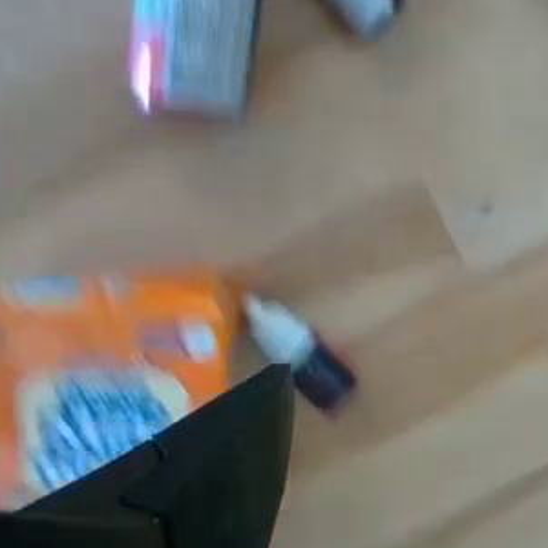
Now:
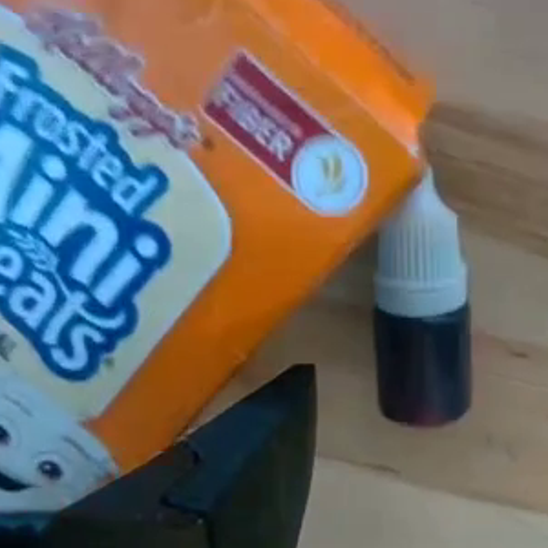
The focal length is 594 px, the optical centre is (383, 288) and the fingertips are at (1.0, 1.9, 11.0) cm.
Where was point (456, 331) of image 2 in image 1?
[319, 355]
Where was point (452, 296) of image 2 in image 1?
[306, 347]
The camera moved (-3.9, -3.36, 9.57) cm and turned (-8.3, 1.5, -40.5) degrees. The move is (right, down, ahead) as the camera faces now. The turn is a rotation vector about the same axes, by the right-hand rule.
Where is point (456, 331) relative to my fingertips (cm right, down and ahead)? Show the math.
In image 1: (319, 355)
Lens distortion: small
With the camera's turn undone = (319, 355) rotated by (8.3, -1.5, 40.5) degrees = (305, 213)
Parallax in x = 305 - 456 = -151 px
Pixels from centre = 305 - 383 = -78 px
Depth = (focal length · move right - pixels from centre · move ahead) / parallax = (594 · (-3.9) - (-78) · 9.57) / (-151) = (-2316.6 - (-746.46)) / (-151) = -1570.14 / (-151) = 10.4 cm
Right of the camera = (x - centre x) · depth / focal length = (456 - 383) · 10.4 / 594 = 1.3 cm
Down from the camera = (y - centre y) · depth / focal length = (331 - 288) · 10.4 / 594 = 0.8 cm
From the fingertips = (right, down, depth) - fingertips = (1.3, 0.8, 10.4) - (1.0, 1.9, 11.0) = (0.3, -1.1, -0.6) cm
Is that point where the fingertips would close? maybe
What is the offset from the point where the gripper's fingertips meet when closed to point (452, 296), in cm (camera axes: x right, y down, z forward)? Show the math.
In image 1: (306, 347)
Lens distortion: small
With the camera's turn undone = (306, 347) rotated by (8.3, -1.5, 40.5) degrees = (300, 198)
Parallax in x = 300 - 452 = -152 px
Pixels from centre = 300 - 383 = -83 px
Depth = (focal length · move right - pixels from centre · move ahead) / parallax = (594 · (-3.9) - (-83) · 9.57) / (-152) = (-2316.6 - (-794.31)) / (-152) = -1522.29 / (-152) = 10.0 cm
Right of the camera = (x - centre x) · depth / focal length = (452 - 383) · 10.0 / 594 = 1.2 cm
Down from the camera = (y - centre y) · depth / focal length = (296 - 288) · 10.0 / 594 = 0.1 cm
From the fingertips = (right, down, depth) - fingertips = (1.2, 0.1, 10.0) - (1.0, 1.9, 11.0) = (0.2, -1.8, -1.0) cm
Is that point where the fingertips would close? no
